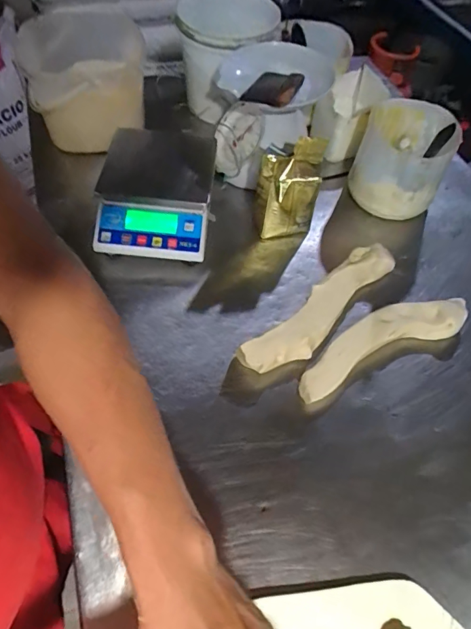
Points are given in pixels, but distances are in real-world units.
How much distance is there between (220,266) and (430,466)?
1.433 ft

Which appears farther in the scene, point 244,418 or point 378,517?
point 244,418

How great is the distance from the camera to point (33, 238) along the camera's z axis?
31.5 cm

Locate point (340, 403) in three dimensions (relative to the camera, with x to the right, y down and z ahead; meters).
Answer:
(0.145, 0.123, 0.610)

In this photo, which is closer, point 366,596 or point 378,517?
point 366,596

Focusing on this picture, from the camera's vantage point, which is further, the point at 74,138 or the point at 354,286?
the point at 74,138

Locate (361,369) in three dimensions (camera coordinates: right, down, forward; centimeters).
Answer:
(18.2, 8.0, 63.9)

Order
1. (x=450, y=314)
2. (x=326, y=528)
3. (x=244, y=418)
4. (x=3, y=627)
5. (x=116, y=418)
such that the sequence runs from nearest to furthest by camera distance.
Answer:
(x=116, y=418)
(x=3, y=627)
(x=326, y=528)
(x=244, y=418)
(x=450, y=314)

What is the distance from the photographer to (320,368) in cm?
62.4

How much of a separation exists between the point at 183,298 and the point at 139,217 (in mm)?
152

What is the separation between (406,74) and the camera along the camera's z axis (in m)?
2.32

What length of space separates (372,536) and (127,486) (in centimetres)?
35.6

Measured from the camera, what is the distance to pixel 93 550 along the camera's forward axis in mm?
498

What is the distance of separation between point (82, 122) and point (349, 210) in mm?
522

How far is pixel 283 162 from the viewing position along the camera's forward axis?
67.4 cm

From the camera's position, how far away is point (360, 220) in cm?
81.9

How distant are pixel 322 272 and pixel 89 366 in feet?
1.70

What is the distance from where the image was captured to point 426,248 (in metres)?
0.80

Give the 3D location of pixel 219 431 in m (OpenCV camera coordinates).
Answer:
(-0.021, 0.154, 0.583)

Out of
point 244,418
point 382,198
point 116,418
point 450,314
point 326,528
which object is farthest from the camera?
point 382,198

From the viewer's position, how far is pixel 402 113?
0.82 m

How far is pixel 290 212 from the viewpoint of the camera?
75.6 centimetres

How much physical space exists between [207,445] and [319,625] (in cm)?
22.6
